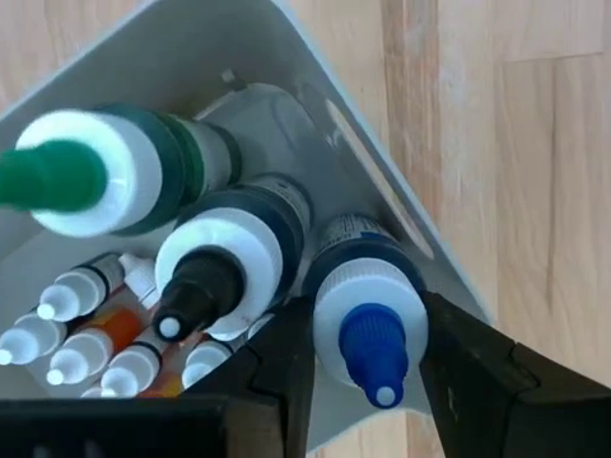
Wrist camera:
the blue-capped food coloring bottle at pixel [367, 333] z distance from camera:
8 centimeters.
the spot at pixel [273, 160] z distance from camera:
18 centimeters.
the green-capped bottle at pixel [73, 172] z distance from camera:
9 centimeters.
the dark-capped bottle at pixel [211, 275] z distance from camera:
10 centimeters.
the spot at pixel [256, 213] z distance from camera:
12 centimeters.
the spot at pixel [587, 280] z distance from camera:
19 centimeters.
